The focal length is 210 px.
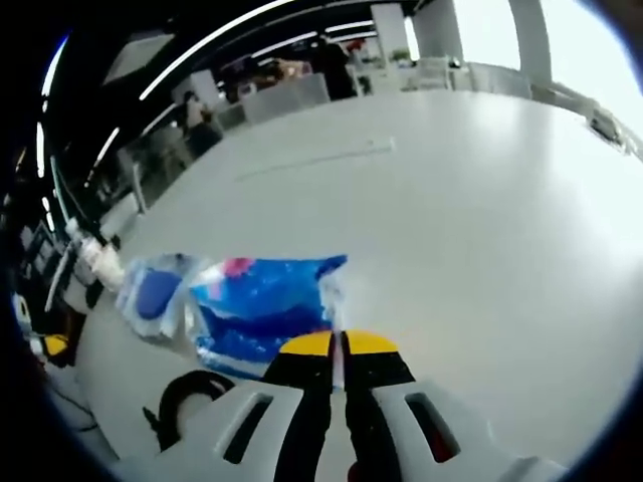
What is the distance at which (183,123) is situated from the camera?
249.6 centimetres

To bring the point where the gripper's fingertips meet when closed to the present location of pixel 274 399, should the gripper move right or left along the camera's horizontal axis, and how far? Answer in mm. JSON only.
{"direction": "left", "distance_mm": 29}

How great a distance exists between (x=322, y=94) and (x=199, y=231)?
0.854 metres

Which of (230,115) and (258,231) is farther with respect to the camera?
(230,115)

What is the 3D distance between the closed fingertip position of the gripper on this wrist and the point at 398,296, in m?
0.043

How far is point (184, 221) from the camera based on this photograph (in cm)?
34.4

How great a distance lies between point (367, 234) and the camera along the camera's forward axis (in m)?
0.197

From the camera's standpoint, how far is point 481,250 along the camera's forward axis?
14.7cm

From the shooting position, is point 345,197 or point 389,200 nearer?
point 389,200

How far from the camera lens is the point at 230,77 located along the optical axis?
2412mm

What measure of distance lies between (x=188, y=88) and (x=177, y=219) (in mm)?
3794

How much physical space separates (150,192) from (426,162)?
4.551 meters

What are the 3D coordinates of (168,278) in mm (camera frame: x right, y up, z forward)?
(-210, -56, 214)

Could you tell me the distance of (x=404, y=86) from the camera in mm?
2397

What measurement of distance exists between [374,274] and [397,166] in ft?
0.570

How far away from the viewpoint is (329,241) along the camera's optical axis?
203mm

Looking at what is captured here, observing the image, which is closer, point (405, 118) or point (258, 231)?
point (258, 231)

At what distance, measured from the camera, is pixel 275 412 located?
4.6cm

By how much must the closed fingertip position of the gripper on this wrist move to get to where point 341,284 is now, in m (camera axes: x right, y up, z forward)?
(-0.003, 0.017, 0.038)

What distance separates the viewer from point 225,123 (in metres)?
2.200

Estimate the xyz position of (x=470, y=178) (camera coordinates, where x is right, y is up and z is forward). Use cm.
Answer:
(17.2, 7.1, 21.5)

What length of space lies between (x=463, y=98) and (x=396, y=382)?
0.808 meters

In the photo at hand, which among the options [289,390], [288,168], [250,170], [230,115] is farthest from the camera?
[230,115]

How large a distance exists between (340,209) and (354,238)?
5.0cm

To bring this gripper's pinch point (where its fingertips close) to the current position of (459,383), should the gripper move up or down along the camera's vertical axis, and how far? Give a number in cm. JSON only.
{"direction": "down", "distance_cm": 3.4}

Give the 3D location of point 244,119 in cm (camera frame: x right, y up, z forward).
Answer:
(-107.5, 145.0, 223.2)

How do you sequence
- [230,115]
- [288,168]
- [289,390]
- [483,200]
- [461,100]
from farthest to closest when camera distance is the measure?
[230,115] → [461,100] → [288,168] → [483,200] → [289,390]
